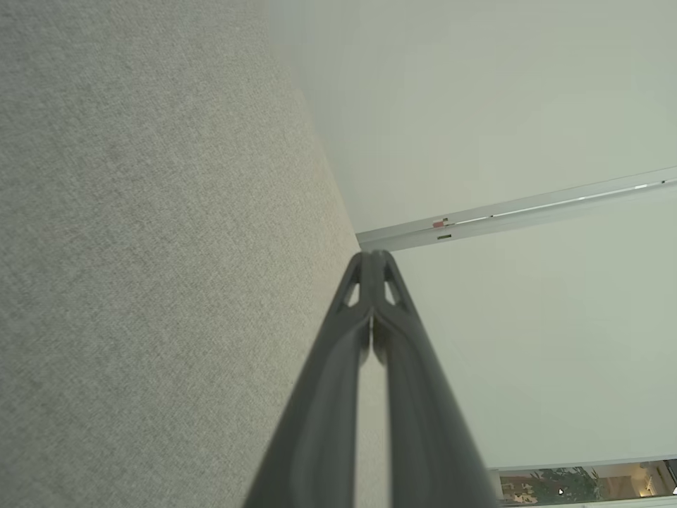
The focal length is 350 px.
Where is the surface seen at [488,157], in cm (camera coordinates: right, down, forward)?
(31.9, -20.6, 70.5)

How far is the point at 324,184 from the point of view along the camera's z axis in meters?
0.411

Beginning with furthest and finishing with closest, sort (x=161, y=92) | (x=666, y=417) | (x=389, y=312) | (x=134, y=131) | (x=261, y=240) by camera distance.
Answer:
1. (x=666, y=417)
2. (x=261, y=240)
3. (x=161, y=92)
4. (x=134, y=131)
5. (x=389, y=312)

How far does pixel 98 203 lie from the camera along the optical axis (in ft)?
0.526

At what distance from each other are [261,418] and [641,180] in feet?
2.706

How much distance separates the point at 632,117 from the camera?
597mm

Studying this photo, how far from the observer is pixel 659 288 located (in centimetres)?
74.7

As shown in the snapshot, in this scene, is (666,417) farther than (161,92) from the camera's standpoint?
Yes

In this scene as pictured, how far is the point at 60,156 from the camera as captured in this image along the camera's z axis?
14.8 centimetres

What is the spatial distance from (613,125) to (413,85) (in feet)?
1.302

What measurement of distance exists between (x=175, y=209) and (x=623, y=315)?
1028mm

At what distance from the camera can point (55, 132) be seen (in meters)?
0.147

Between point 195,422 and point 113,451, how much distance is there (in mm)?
43

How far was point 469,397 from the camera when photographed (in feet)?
3.585

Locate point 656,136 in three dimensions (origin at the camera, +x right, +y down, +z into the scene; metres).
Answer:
(0.617, -0.228, 0.602)

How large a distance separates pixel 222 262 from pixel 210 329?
42mm

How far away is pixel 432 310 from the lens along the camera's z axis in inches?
37.23

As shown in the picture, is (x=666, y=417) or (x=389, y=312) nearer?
(x=389, y=312)

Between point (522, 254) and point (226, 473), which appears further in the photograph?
point (522, 254)

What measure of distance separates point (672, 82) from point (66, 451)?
2.989 feet

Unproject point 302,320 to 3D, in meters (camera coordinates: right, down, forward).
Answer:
(-0.031, 0.058, 0.304)

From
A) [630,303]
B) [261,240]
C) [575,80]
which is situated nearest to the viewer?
[261,240]

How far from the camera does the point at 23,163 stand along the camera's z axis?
0.136m
